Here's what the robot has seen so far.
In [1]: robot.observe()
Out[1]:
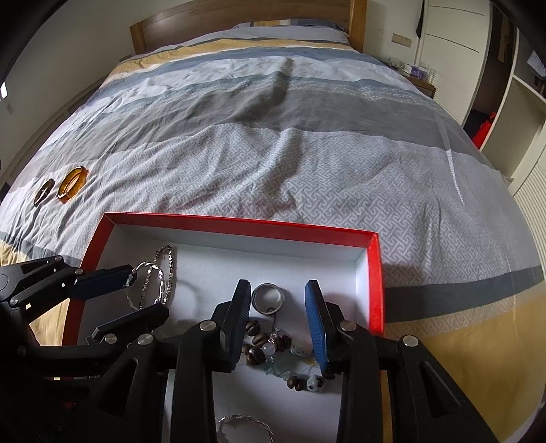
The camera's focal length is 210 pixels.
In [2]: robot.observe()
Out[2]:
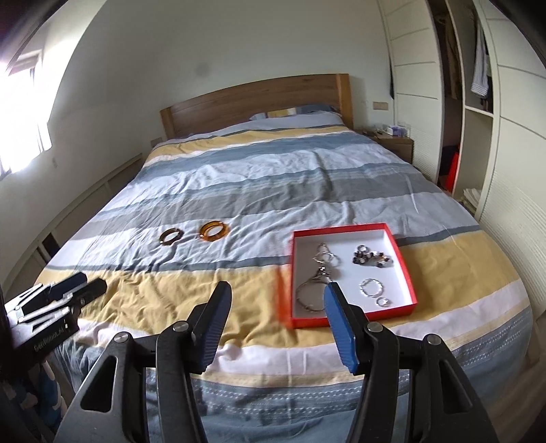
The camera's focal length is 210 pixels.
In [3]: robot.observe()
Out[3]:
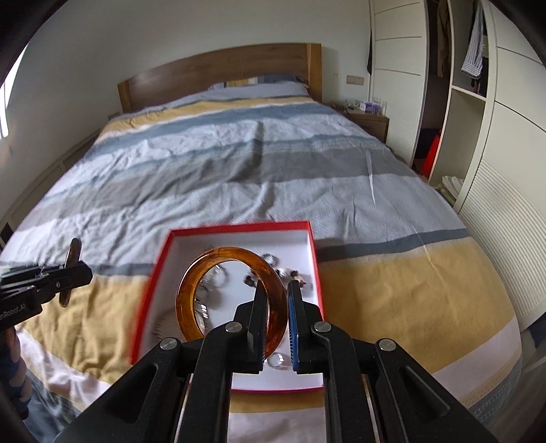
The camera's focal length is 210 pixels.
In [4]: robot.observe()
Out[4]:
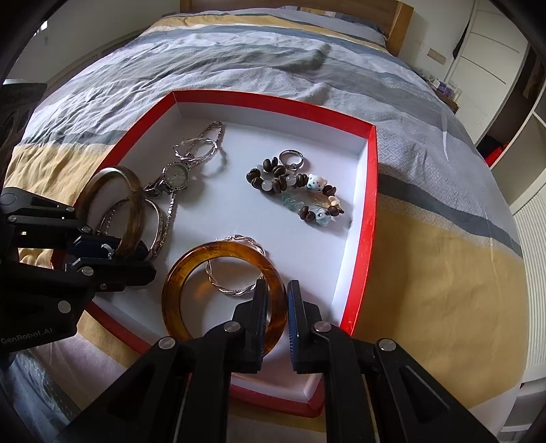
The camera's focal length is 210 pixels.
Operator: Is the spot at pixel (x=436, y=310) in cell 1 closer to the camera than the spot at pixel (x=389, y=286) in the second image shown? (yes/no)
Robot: yes
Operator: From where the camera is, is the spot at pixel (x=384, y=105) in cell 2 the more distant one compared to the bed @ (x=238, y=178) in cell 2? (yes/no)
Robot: yes
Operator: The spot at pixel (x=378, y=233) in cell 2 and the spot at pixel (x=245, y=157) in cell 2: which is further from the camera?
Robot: the spot at pixel (x=245, y=157) in cell 2
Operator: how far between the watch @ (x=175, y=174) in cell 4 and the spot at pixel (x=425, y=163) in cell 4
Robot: around 248 millimetres
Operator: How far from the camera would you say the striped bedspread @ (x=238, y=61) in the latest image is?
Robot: around 286 millimetres
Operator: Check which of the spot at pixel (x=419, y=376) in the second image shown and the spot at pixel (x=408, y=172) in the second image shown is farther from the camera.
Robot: the spot at pixel (x=408, y=172) in the second image shown
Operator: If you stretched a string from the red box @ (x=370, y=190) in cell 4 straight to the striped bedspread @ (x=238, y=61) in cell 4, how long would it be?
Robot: around 354 millimetres
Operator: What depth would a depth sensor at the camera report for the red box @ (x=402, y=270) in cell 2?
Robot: around 323 millimetres
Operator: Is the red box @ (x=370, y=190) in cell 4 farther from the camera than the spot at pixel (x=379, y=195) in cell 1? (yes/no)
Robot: no
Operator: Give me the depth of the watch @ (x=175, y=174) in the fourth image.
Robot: around 151 millimetres
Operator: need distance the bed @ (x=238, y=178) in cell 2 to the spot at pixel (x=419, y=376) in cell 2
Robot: around 862 millimetres
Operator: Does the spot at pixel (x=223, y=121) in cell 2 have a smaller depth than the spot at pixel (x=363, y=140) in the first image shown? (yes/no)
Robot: no
